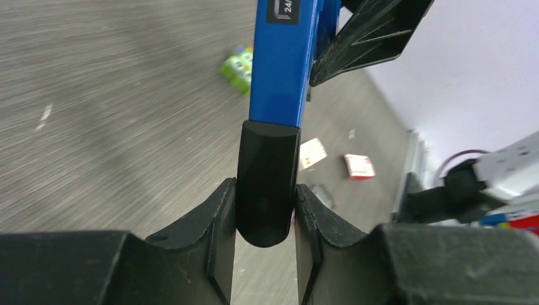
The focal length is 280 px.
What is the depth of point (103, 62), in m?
0.248
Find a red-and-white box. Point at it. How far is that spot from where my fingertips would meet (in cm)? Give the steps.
Where the fingertips would meet: pixel (264, 187), depth ≈ 14.9 cm
Red-and-white box: pixel (358, 162), depth ≈ 44.5 cm
Forward = object depth - fingertip depth = 44.5 - 14.9 = 29.6 cm
Right of the fingertips ≈ 14.7 cm
Down from the fingertips ≈ -0.5 cm
Straight-line distance = sqrt(forward^2 + right^2 + down^2) = sqrt(29.6^2 + 14.7^2 + (-0.5)^2) = 33.1 cm
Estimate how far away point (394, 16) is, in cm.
18.4
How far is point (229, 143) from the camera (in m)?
0.306
